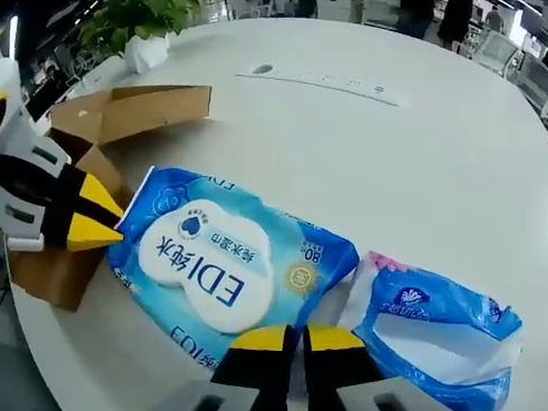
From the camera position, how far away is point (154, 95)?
19.1 cm

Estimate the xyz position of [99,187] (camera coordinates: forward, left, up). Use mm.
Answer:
(145, 135, 16)

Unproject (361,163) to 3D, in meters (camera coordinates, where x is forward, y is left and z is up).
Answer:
(0.224, -0.088, 0.044)

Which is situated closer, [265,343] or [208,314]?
[265,343]

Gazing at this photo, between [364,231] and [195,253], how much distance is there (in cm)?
13.2

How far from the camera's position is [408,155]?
0.226 metres

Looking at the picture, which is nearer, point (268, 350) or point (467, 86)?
point (268, 350)

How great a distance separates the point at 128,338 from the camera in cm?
14.9

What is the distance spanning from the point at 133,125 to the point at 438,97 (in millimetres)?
445

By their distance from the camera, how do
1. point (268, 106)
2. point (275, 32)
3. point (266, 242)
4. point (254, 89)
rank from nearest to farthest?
point (266, 242), point (268, 106), point (254, 89), point (275, 32)

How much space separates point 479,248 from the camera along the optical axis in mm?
153

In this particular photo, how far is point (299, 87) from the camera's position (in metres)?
0.329

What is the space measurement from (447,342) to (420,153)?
21.5cm

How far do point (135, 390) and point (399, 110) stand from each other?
17.16 inches

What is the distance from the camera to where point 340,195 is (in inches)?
8.07

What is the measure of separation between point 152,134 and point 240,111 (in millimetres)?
139

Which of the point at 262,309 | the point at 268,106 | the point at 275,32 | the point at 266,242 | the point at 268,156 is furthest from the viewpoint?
the point at 275,32

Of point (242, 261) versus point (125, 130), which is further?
point (125, 130)

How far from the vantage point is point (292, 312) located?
0.119 metres

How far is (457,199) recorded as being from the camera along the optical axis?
186 millimetres

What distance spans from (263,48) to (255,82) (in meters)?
0.215

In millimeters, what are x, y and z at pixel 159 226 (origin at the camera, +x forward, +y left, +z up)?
(168, 90, -15)

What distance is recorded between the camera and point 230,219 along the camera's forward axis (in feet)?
0.520
